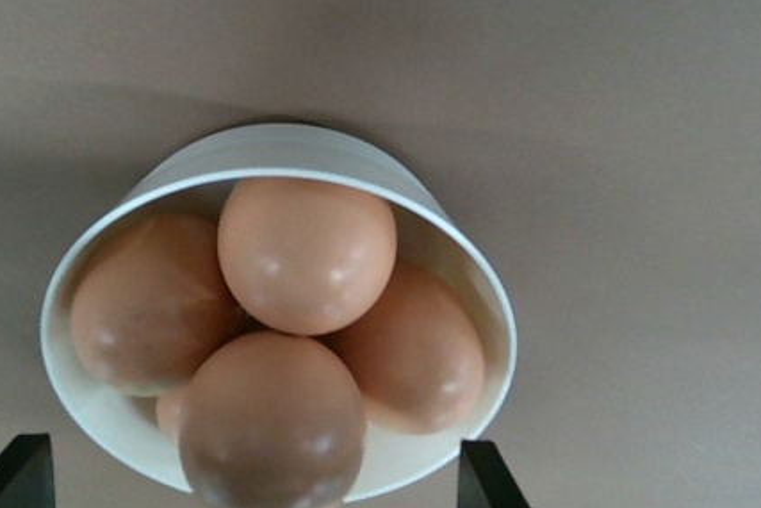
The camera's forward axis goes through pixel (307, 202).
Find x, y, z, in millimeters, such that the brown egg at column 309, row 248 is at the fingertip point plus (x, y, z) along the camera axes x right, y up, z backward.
[11, 50, 11]
